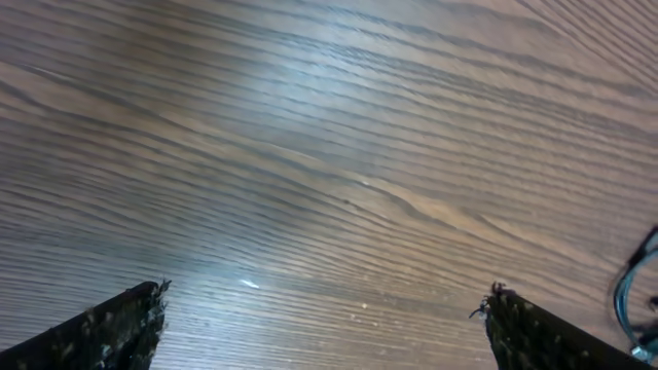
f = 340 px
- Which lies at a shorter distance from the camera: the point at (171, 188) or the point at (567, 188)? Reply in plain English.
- Closer: the point at (171, 188)
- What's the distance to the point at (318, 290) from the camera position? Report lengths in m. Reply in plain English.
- It's 0.212 metres away.
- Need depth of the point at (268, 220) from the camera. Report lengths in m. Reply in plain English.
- Estimated at 0.188 metres.
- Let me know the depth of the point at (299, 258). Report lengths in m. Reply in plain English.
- Close to 0.201 metres.
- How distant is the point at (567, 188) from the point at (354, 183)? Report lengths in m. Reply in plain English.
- Around 0.166 metres.
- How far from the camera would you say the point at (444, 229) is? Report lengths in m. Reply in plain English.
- 0.223 metres.
